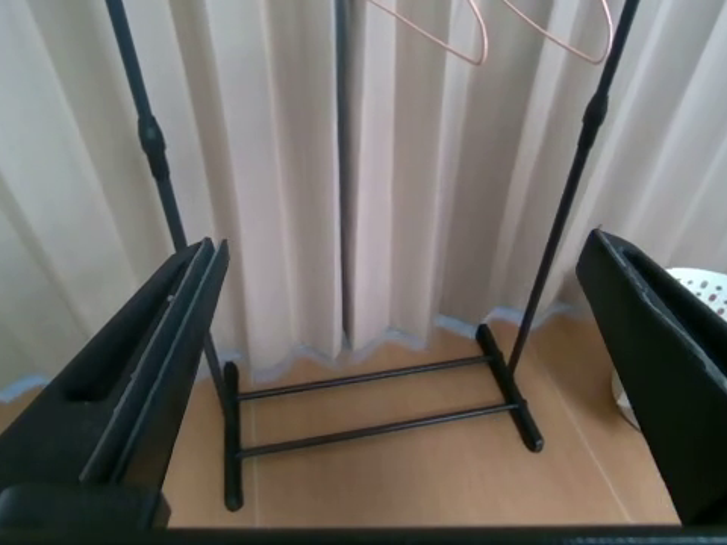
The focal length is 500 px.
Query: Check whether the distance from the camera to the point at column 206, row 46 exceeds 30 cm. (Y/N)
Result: Y.
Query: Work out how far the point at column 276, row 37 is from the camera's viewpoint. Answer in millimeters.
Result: ~874 mm.
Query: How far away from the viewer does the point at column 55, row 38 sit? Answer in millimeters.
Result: ~810 mm.
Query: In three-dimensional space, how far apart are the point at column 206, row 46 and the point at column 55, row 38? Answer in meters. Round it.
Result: ~0.25 m.
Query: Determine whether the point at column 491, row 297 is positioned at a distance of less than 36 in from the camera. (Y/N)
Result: N.
